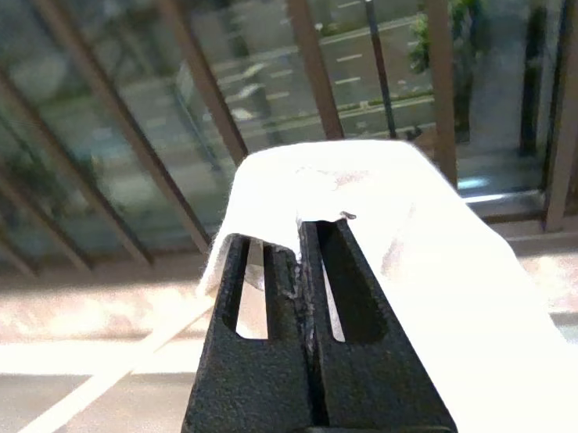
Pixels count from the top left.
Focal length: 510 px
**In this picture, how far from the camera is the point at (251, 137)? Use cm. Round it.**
70cm

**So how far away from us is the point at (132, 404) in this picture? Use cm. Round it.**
111cm

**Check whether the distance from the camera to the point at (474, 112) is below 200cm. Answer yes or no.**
yes

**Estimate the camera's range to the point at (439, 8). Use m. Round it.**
0.52m

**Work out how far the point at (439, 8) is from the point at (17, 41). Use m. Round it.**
0.49m

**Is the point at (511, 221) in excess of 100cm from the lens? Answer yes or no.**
no

